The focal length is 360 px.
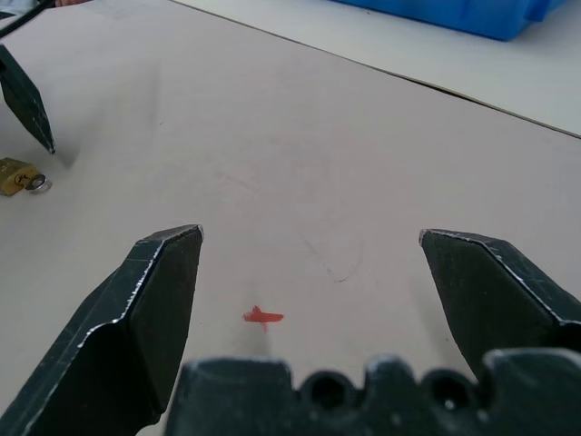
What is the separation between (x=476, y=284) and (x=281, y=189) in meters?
0.135

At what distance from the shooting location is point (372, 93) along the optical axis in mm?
257

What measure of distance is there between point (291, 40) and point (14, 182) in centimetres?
25.5

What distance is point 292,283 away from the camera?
15.6 centimetres

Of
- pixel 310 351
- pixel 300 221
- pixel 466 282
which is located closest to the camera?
pixel 466 282

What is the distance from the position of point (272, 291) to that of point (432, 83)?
0.651 feet

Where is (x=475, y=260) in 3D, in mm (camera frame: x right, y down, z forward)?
(41, 9, 77)

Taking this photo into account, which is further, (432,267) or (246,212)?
(246,212)

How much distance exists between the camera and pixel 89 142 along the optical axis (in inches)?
9.61

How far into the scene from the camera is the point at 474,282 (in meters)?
0.078

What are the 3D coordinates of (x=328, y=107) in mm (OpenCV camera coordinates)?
(30, -78, 251)

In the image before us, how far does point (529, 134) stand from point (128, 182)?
0.789 ft

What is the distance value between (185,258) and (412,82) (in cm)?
23.9

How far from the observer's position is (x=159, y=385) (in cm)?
6.7

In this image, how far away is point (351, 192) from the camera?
19.6 centimetres

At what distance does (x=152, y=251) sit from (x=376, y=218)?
13.1cm

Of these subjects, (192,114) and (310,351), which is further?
(192,114)

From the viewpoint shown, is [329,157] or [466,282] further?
[329,157]

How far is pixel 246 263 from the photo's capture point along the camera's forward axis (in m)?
0.166

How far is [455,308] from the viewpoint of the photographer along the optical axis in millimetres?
87

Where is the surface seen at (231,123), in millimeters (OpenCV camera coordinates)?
(-37, -65, 244)

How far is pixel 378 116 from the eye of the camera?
0.781 feet

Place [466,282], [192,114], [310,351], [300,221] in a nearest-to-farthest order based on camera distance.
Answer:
[466,282], [310,351], [300,221], [192,114]
